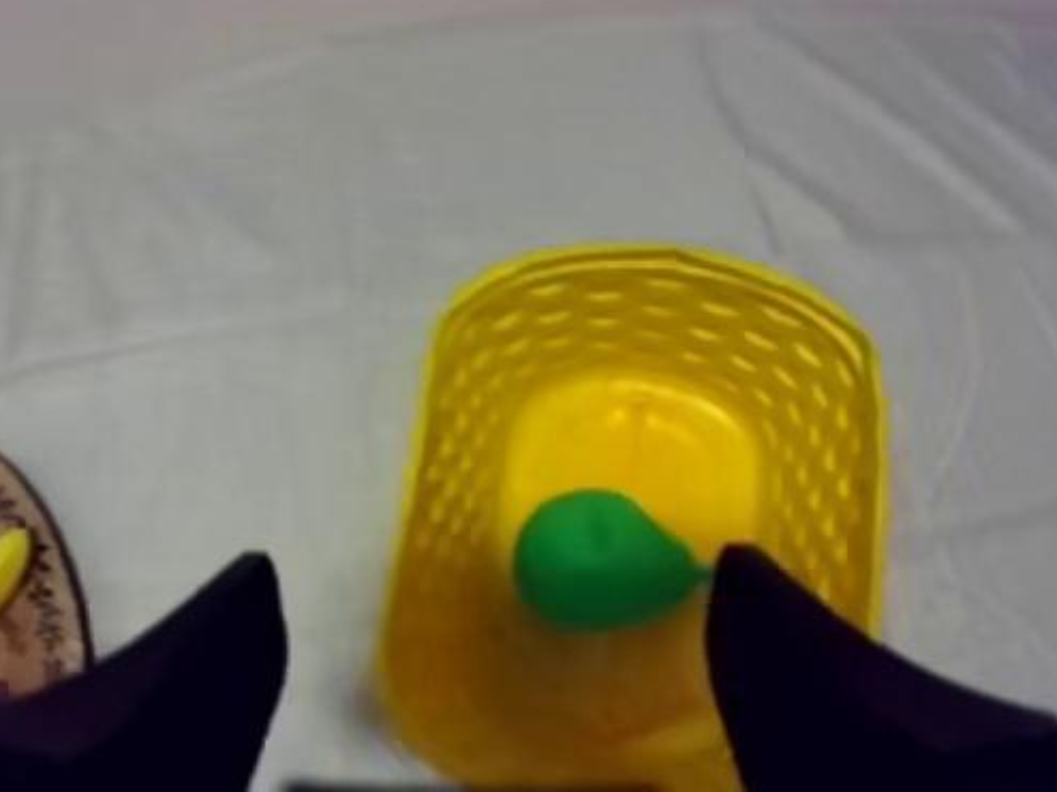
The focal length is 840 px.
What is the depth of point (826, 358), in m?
0.329
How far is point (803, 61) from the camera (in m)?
0.479
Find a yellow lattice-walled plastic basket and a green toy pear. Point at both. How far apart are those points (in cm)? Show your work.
Yellow lattice-walled plastic basket: at (642, 266), depth ~ 32.6 cm
Green toy pear: at (600, 559), depth ~ 33.9 cm
Offset across the image ~ 12.0 cm
Depth offset = 33.9 - 32.6 = 1.3 cm
Straight-line distance = sqrt(offset across the image**2 + depth offset**2) = sqrt(12.0**2 + 1.3**2) = 12.1 cm
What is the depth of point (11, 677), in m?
0.357
